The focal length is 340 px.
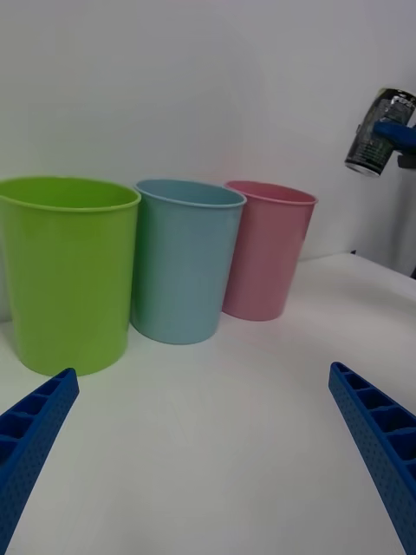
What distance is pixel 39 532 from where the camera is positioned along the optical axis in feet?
0.89

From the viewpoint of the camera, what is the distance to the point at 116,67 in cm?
47.0

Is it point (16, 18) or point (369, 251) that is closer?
point (16, 18)

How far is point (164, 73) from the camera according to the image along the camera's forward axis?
0.51 meters

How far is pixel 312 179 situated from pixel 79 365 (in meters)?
0.67

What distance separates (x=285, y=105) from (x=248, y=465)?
2.108ft

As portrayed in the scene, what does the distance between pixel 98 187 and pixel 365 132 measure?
1.213 ft

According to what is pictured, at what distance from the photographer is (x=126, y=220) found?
38.5 cm

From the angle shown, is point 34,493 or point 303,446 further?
point 303,446

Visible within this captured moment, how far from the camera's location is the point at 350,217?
3.262 feet

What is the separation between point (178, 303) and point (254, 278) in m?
0.15

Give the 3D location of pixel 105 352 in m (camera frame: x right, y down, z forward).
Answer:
(-0.132, 0.095, 0.441)

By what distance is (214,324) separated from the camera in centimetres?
54.9

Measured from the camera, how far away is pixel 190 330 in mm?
518

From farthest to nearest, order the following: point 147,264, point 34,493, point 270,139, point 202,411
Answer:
point 270,139 → point 147,264 → point 202,411 → point 34,493

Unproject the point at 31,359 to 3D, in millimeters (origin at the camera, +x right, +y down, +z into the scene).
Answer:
(-218, 100, 421)

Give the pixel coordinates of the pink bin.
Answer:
(264, 252)

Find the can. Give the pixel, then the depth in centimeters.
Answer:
[373, 135], 44.0 centimeters

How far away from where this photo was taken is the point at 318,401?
44.5cm
